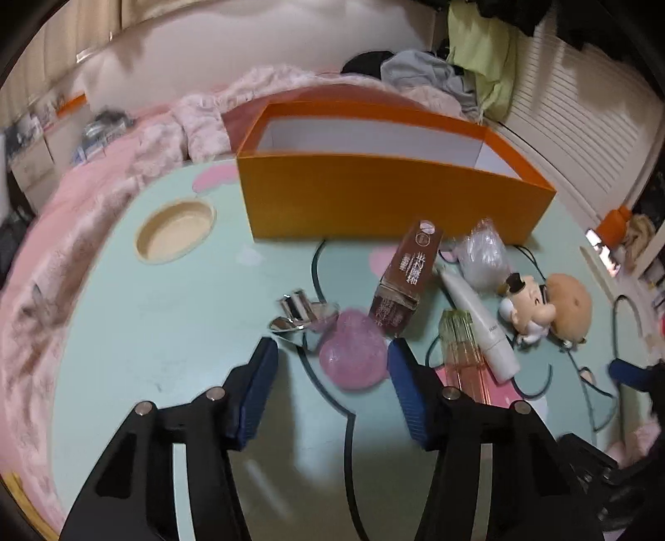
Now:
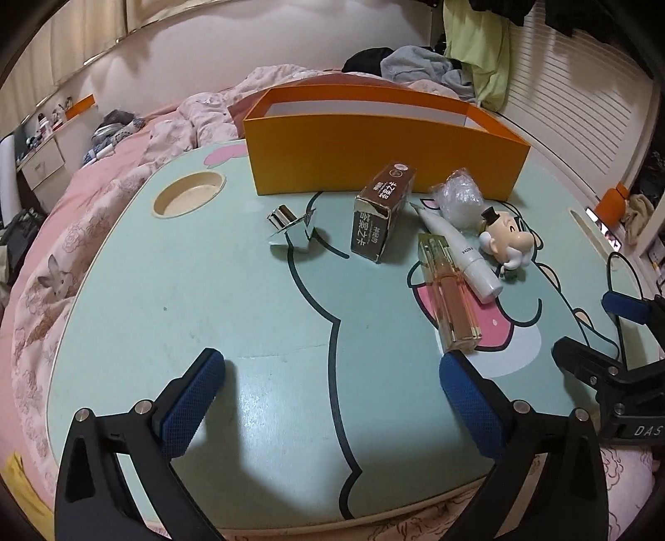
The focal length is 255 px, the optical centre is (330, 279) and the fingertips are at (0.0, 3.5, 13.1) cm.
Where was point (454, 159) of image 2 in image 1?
[477, 204]
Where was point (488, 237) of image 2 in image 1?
[510, 307]
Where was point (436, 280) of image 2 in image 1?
[457, 366]
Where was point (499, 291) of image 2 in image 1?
[517, 373]
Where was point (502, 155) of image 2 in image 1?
[528, 202]
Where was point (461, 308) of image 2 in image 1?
[481, 399]
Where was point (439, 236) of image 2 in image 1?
[464, 312]
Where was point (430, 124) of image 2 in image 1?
[456, 169]
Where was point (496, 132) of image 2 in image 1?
[527, 178]
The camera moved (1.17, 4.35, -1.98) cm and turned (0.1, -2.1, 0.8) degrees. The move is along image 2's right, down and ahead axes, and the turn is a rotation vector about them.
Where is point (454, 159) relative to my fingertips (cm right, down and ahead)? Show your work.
In image 1: (477, 204)
Lens distortion: too large to triangulate
Depth by eye ≈ 16.9 cm
Right of the camera ≈ 9.9 cm
Down from the camera ≈ -9.5 cm
From the fingertips = (right, down, depth) - fingertips = (9.9, -9.5, 16.9) - (0.0, 3.5, 13.1) = (9.9, -13.0, 3.8) cm
Would the fingertips close on that exact spot? no
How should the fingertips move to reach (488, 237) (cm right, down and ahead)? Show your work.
In image 1: (510, 307)
Lens distortion: too large to triangulate
Depth by eye ≈ 14.5 cm
Right of the camera ≈ 10.5 cm
Down from the camera ≈ -2.8 cm
From the fingertips = (right, down, depth) - fingertips = (10.5, -2.8, 14.5) - (0.0, 3.5, 13.1) = (10.5, -6.3, 1.4) cm
Would the fingertips close on that exact spot? no
